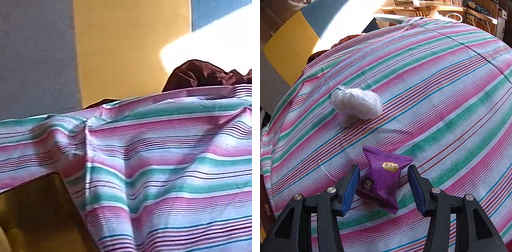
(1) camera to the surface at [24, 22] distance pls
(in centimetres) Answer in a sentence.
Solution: The camera depth at the surface at [24, 22] is 90.1 cm.
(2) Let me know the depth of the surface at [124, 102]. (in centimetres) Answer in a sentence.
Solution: In this image, the depth of the surface at [124, 102] is roughly 59.7 cm.
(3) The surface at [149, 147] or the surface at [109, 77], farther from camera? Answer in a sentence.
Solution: From the camera's viewpoint, the farther of the surface at [149, 147] and the surface at [109, 77] is the surface at [109, 77].
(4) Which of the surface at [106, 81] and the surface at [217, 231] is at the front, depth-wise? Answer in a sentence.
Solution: Of the surface at [106, 81] and the surface at [217, 231], the camera is closer to the surface at [217, 231].
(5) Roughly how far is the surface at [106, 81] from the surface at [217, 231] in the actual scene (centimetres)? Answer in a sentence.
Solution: From the surface at [106, 81] to the surface at [217, 231] it is 77.0 cm.
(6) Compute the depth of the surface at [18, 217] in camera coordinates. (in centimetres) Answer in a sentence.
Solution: The camera is separated from the surface at [18, 217] by 30.4 cm.
